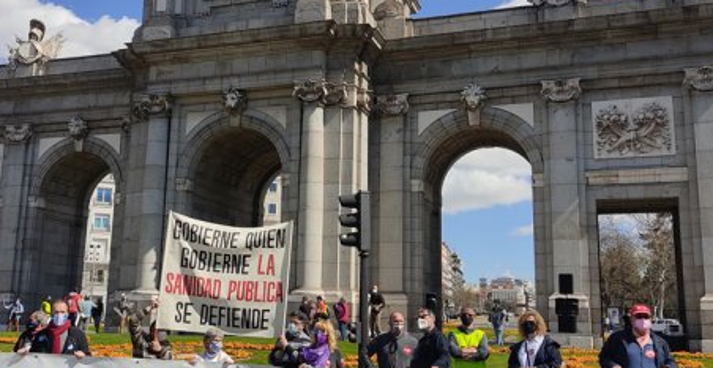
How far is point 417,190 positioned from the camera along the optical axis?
2992 centimetres

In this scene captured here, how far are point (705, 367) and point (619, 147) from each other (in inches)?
372

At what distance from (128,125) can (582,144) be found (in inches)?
746

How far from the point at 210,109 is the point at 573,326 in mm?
15543

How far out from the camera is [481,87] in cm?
2966

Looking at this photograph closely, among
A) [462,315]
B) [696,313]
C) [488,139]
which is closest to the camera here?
[462,315]

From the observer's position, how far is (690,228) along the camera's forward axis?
2715 centimetres

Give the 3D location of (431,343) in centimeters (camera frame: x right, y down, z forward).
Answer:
(95, 202, 1009)

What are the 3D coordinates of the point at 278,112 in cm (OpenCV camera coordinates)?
(-296, -269, 2981)

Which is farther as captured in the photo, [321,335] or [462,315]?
[462,315]

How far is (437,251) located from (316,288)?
22.8ft

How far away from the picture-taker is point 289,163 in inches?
1151

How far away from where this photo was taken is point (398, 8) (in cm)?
3114

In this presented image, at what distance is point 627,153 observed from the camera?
1107 inches

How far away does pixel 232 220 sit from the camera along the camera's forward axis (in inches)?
1387

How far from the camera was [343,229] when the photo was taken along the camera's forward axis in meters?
27.5

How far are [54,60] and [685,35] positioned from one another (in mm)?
27195

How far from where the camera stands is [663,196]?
27574 millimetres

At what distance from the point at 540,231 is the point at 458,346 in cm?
1729

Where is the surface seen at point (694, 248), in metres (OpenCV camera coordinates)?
(11.37, 2.17, 26.98)

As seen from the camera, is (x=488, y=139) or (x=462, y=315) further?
(x=488, y=139)

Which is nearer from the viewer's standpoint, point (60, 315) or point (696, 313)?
point (60, 315)

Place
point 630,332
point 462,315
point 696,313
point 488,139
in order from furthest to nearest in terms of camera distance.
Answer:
point 488,139 > point 696,313 > point 462,315 > point 630,332
